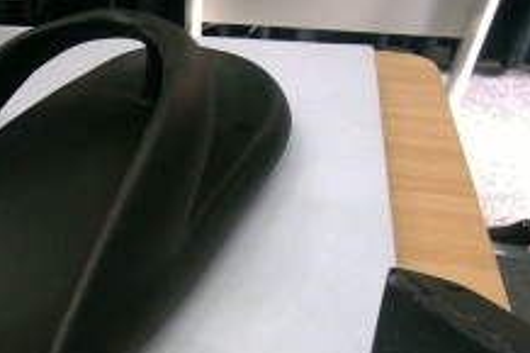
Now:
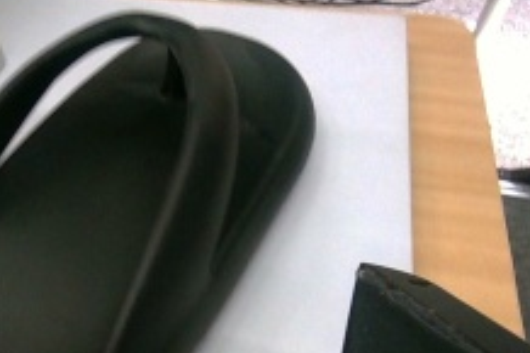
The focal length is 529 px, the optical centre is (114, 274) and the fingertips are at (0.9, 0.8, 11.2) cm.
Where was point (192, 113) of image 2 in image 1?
[167, 89]
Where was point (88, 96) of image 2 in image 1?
[67, 97]
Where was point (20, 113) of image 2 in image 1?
out of view
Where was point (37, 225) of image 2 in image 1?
[8, 202]
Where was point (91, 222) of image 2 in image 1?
[63, 201]
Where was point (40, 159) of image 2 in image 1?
[14, 147]
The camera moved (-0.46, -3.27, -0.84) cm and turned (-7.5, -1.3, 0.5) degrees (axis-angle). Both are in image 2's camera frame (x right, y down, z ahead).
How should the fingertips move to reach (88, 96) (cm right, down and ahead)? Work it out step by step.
Match in image 1: (67, 97)
Lens distortion: small
Without the rotation = (67, 97) rotated by (7.5, 1.3, -0.5) degrees = (75, 17)
Shift in y = 17 - 96 = -79 px
Pixels from centre = 17 - 274 = -257 px
Depth = (focal length * move down - pixels from centre * move ahead) / shift = (529 * (-3.27) - (-257) * (-0.84)) / (-79) = (-1729.83 - 215.88) / (-79) = -1945.71 / (-79) = 24.6 cm
Right of the camera = (x - centre x) * depth / focal length = (88 - 114) * 24.6 / 529 = -1.2 cm
Down from the camera = (y - centre y) * depth / focal length = (96 - 274) * 24.6 / 529 = -8.3 cm
Offset = (right, down, depth) - fingertips = (-1.2, -8.3, 24.6) - (0.9, 0.8, 11.2) = (-2.1, -9.1, 13.4) cm
Between the fingers? no
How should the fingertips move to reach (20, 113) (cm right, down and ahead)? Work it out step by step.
Match in image 1: out of view, so can't triangulate
Depth by eye: about 19.6 cm
Right of the camera = (x - centre x) * depth / focal length = (20 - 114) * 19.6 / 529 = -3.5 cm
Down from the camera = (y - centre y) * depth / focal length = (113 - 274) * 19.6 / 529 = -6.0 cm
Offset = (right, down, depth) - fingertips = (-3.5, -6.0, 19.6) - (0.9, 0.8, 11.2) = (-4.4, -6.8, 8.4) cm
Between the fingers? no
